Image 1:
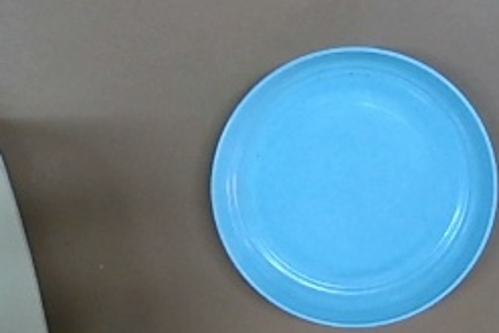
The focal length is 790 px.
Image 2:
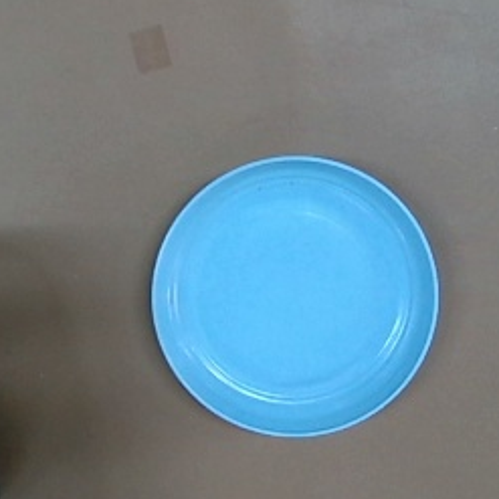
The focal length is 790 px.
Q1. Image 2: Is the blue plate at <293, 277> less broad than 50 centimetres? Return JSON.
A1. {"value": true}

